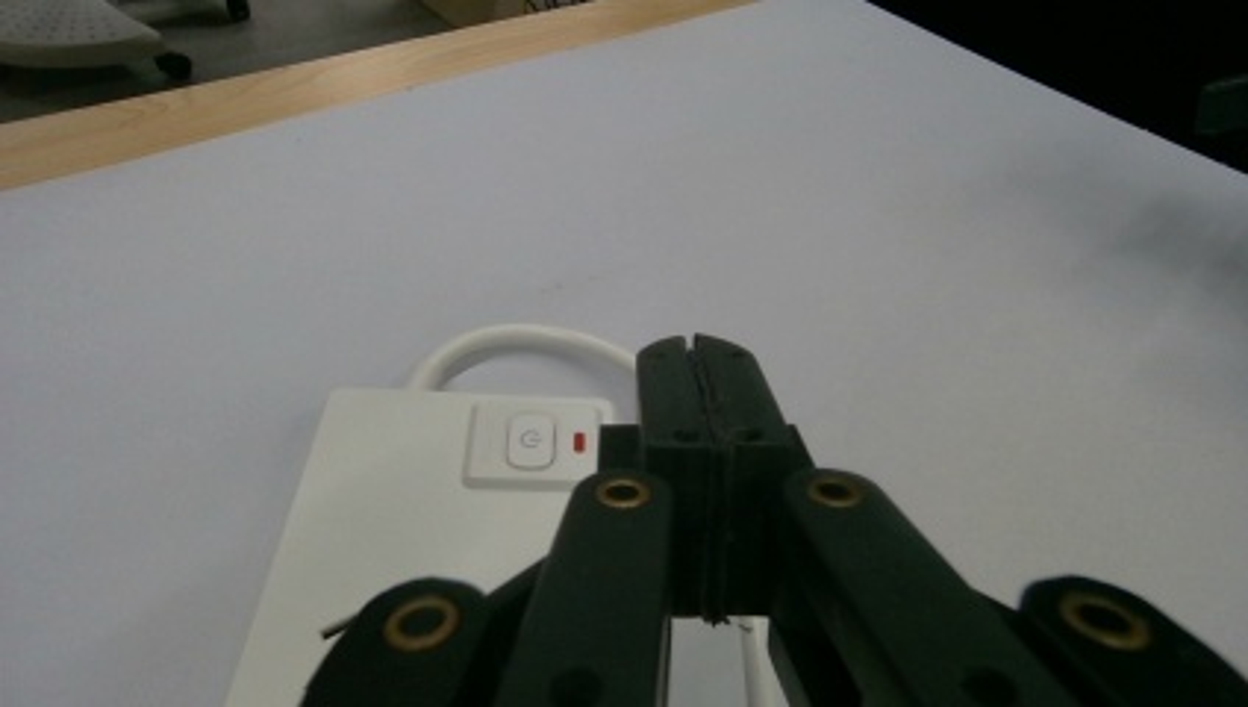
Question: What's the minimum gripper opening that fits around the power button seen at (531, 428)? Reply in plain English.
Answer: Close to 13 mm.

